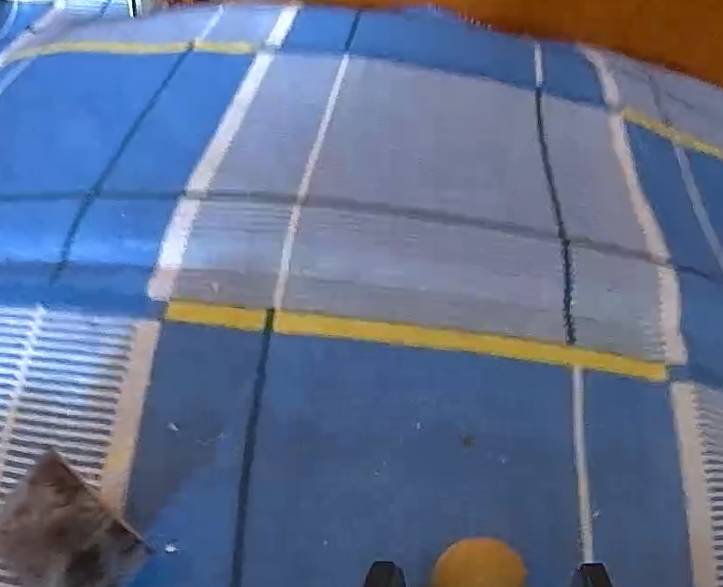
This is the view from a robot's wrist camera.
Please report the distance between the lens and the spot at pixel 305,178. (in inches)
8.0
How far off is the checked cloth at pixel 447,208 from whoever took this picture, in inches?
7.9
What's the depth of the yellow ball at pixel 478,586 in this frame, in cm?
11.1
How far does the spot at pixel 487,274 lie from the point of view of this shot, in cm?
18.5
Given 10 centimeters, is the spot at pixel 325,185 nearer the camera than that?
No
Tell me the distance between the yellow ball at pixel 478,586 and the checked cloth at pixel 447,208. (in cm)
13.2
